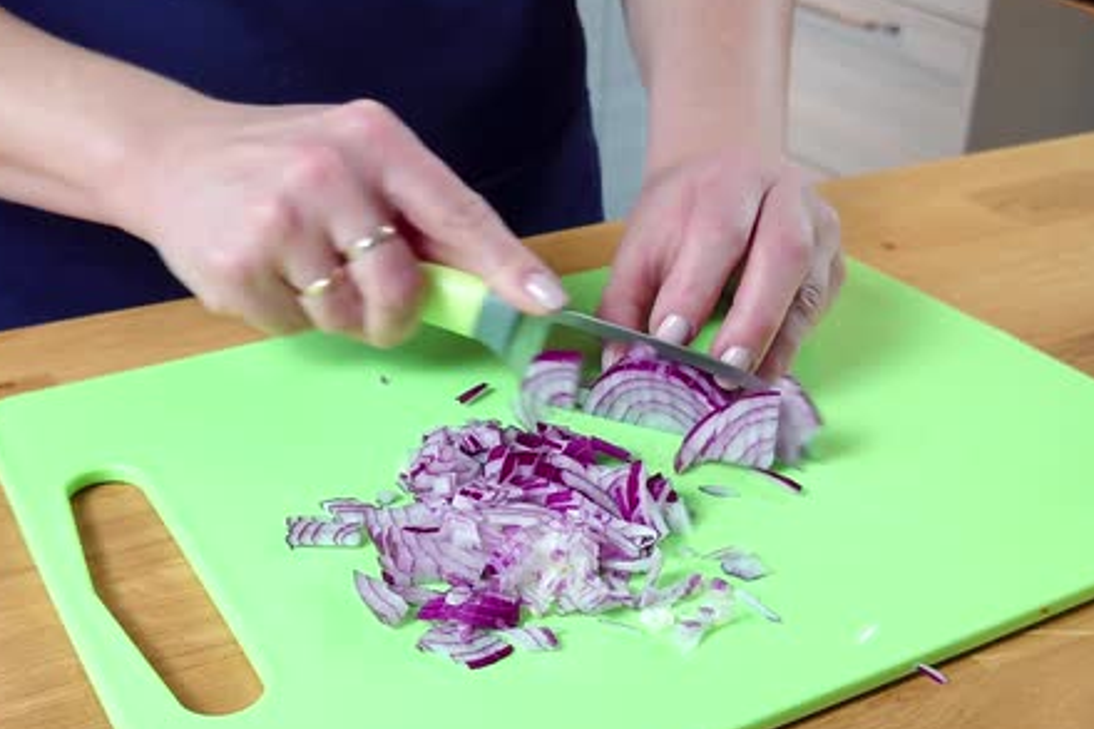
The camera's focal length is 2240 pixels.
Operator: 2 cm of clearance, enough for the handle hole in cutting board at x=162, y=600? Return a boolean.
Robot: False
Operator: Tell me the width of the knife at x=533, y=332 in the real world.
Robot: 2.1 cm.
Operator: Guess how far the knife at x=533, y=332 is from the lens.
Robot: 83.2 cm.
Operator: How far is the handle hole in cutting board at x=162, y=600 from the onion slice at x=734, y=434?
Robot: 21.4 cm.
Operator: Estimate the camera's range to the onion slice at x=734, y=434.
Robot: 81.3 cm.
